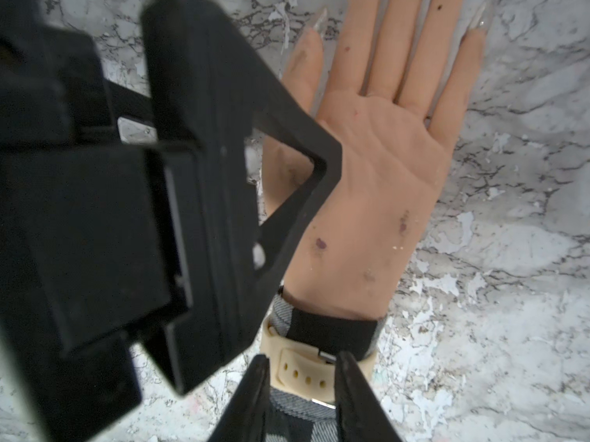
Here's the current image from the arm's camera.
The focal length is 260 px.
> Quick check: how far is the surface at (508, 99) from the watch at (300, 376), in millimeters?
Approximately 166 mm.
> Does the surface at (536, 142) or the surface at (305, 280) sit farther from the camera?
The surface at (536, 142).
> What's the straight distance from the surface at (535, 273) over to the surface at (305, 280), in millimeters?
Approximately 134 mm.
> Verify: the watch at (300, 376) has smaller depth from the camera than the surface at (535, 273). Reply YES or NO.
YES.
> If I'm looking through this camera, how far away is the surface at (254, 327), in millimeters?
Approximately 61 mm.
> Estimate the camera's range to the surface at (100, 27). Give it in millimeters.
Approximately 168 mm.
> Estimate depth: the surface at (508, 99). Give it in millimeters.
Approximately 140 mm.
